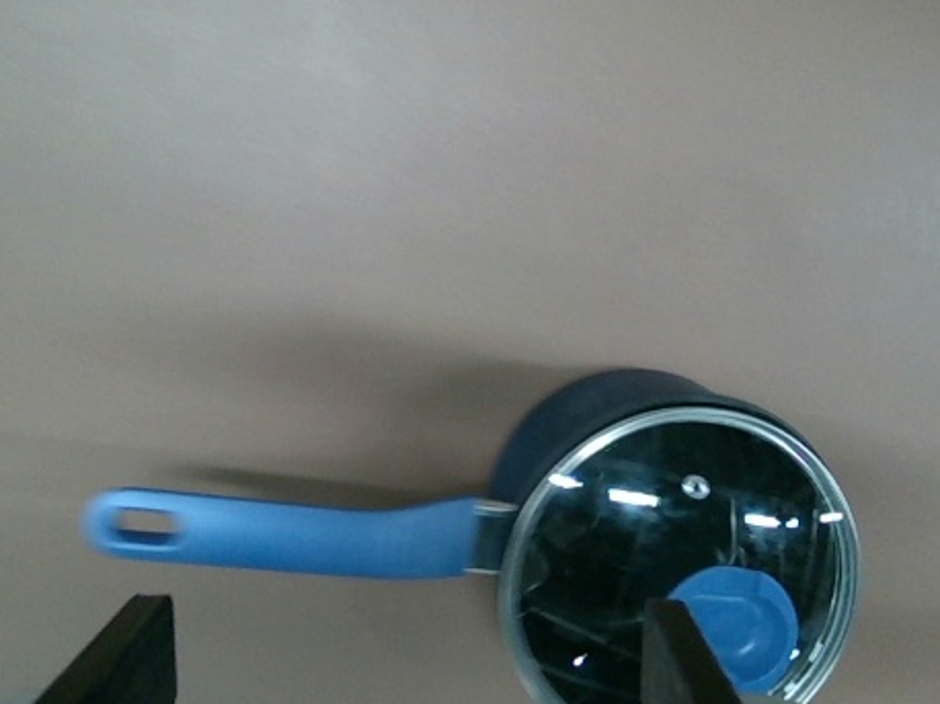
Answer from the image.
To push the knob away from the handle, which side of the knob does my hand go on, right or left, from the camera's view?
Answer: left
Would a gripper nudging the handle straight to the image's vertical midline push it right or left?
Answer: right
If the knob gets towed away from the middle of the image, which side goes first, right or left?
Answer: right
